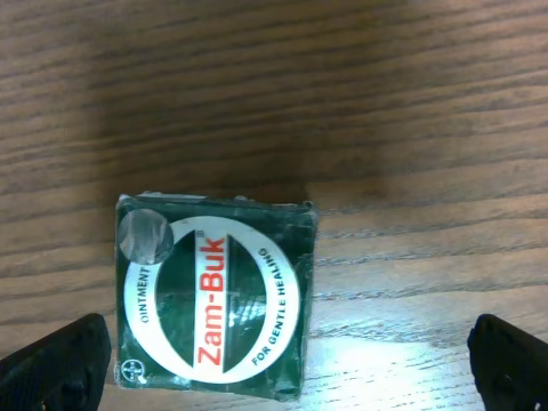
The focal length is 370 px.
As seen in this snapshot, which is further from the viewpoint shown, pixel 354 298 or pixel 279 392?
pixel 354 298

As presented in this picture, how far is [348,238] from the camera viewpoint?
13.8 cm

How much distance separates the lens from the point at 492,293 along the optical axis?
0.14 meters

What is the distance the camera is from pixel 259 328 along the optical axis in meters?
0.12

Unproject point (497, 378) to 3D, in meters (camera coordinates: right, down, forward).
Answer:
(0.049, 0.038, 0.080)

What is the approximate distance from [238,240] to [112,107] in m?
0.07

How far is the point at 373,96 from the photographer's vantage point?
0.13 m

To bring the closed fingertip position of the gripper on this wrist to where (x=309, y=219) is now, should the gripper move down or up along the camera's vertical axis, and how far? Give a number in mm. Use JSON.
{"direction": "up", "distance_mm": 30}

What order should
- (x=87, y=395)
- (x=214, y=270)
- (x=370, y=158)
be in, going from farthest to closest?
(x=370, y=158) → (x=214, y=270) → (x=87, y=395)

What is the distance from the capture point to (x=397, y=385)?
0.14 meters

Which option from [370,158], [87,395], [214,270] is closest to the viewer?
[87,395]

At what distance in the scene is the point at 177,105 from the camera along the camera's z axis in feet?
0.44

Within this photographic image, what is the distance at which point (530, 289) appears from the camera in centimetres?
13.9

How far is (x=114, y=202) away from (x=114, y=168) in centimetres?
1.3

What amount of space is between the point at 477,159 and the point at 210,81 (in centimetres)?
10.1

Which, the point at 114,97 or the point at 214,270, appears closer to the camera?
the point at 214,270

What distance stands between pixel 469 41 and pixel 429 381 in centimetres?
13.0

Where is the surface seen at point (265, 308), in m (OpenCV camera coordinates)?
(-0.003, 0.032, 0.115)

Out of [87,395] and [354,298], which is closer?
[87,395]

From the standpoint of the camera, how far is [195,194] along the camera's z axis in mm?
137

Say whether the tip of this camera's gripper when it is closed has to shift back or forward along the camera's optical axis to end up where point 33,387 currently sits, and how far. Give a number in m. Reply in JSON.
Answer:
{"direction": "back", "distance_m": 0.023}

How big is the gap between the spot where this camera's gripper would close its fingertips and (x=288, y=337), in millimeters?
22

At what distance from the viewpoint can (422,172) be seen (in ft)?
0.44

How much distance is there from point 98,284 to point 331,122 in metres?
0.11

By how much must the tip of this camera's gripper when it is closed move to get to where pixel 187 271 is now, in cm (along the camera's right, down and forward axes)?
(-2.8, -1.4, 1.9)

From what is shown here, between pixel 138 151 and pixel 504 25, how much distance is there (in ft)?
0.45

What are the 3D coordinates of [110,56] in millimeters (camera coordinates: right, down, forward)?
(-58, -53, 132)
